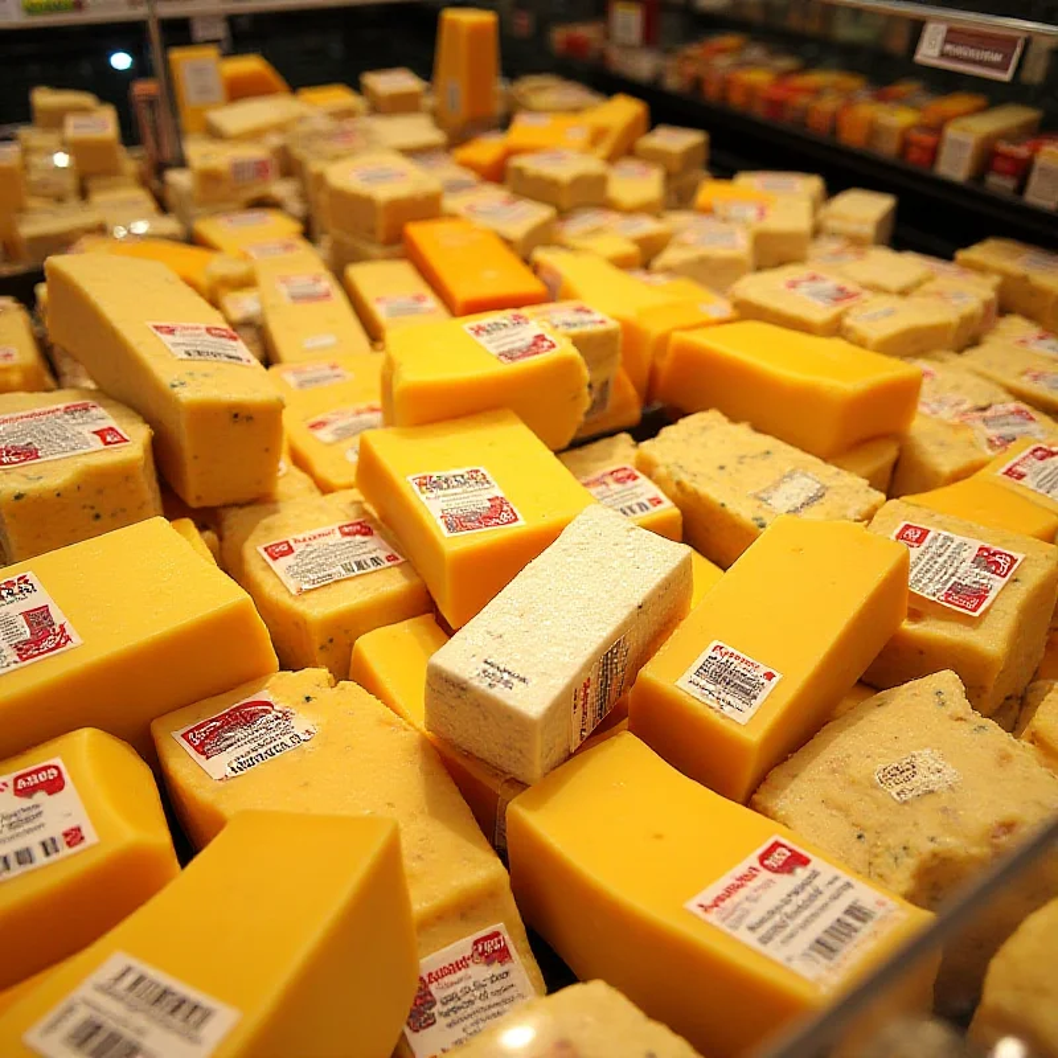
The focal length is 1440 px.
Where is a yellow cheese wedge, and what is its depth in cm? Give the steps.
Pixel: (172, 373)
Opposite edges: (69, 254), (270, 487)
Size in the image = √((270 - 69)² + (487 - 254)²) = 308 px
Physical size ≈ 15.3 cm
Distance from the camera = focal length · physical size / size in the image = 1440 · 15.3 / 308 = 71.5 cm
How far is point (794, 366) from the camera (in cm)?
78.8
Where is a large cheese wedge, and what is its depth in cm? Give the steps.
Pixel: (771, 652)
Opposite edges: (668, 761), (877, 538)
Size in the image = √((877 - 668)² + (761 - 538)²) = 306 px
Physical size ≈ 12.8 cm
Distance from the camera = focal length · physical size / size in the image = 1440 · 12.8 / 306 = 60.2 cm
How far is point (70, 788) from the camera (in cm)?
54.7
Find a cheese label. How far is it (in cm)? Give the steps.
Pixel: (798, 909)
Opposite edges: (702, 890), (888, 930)
Size in the image = √((888 - 702)² + (930 - 890)²) = 190 px
Physical size ≈ 6.7 cm
Distance from the camera = focal length · physical size / size in the image = 1440 · 6.7 / 190 = 50.8 cm
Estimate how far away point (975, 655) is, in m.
0.636
